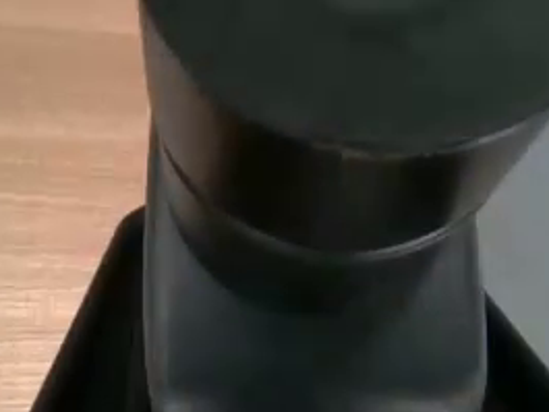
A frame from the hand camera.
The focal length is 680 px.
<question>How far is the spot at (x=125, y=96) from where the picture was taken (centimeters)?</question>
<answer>51.3</answer>
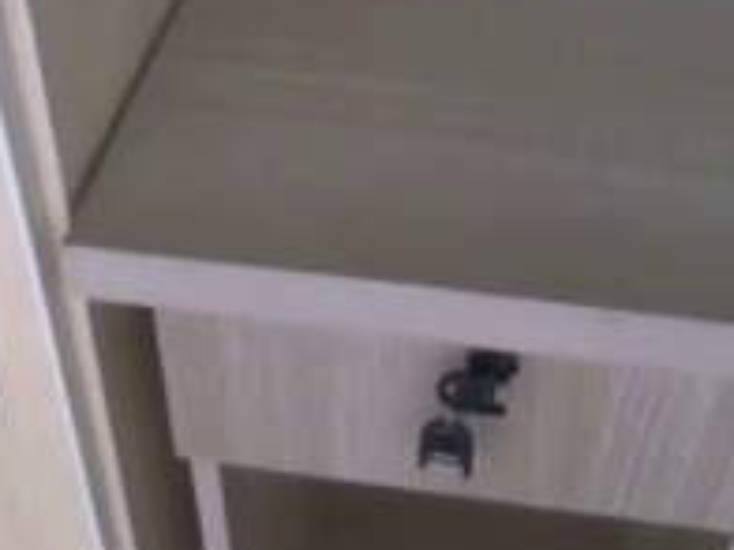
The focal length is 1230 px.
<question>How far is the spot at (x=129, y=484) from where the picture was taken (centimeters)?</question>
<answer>60.4</answer>
